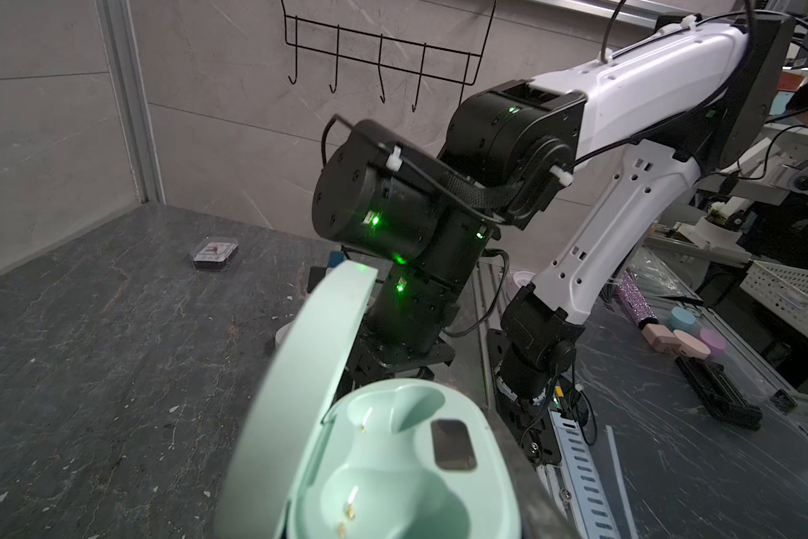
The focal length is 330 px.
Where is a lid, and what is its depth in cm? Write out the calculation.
Pixel: (274, 443)
Opposite edges: (259, 390), (324, 415)
Span in pixels = sqrt((324 - 259)^2 + (415 - 390)^2) = 70 px
Physical span ≈ 1.3 cm
Depth = focal length * physical span / span in pixels = 330 * 1.3 / 70 = 6.1 cm
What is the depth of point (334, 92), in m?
0.61
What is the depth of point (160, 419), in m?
0.35
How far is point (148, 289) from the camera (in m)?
0.49
